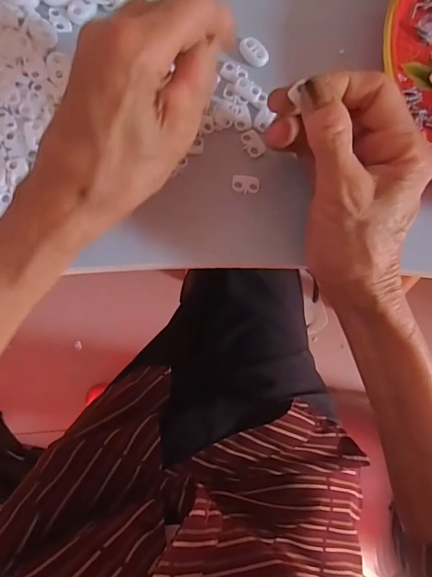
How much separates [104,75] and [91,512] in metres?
0.313

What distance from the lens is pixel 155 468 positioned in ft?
1.187

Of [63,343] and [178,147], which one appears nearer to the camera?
[178,147]

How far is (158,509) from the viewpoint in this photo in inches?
12.48

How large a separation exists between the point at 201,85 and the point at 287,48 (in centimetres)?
13.0

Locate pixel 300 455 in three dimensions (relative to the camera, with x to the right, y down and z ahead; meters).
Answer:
(0.075, 0.147, 0.381)

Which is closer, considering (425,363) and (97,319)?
(425,363)

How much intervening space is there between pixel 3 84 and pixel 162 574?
0.315 m

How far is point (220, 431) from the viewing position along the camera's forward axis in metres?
0.381

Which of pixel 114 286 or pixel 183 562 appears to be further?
pixel 114 286

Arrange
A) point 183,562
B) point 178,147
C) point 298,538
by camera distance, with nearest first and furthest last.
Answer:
point 178,147 < point 183,562 < point 298,538

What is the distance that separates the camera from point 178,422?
39.4 centimetres

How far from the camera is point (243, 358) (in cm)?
41.0

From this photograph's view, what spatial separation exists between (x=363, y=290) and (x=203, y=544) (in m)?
0.201

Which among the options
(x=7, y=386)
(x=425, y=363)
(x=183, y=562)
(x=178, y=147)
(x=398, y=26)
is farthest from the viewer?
(x=7, y=386)

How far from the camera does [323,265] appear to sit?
245mm

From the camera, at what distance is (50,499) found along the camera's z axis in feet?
1.106

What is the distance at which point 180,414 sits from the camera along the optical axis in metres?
0.398

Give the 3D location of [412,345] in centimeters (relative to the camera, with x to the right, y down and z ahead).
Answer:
(11.0, 3.2, 24.3)

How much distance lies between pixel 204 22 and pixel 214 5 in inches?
0.40

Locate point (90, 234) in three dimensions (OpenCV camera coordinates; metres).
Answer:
(-0.060, -0.026, 0.207)

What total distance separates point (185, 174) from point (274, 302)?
18.9cm

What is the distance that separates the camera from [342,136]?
0.211 meters
